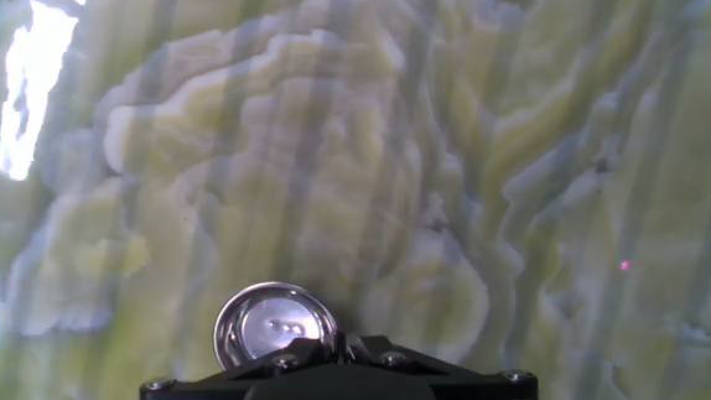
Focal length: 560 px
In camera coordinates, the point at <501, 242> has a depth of 0.273 m.
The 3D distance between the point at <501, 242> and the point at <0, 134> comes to 0.247 m.
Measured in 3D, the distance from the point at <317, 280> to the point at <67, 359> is 0.132 m.
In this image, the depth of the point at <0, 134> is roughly 0.268 m.
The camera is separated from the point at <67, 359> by 0.281 m.
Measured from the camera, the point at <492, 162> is 0.268 m away.
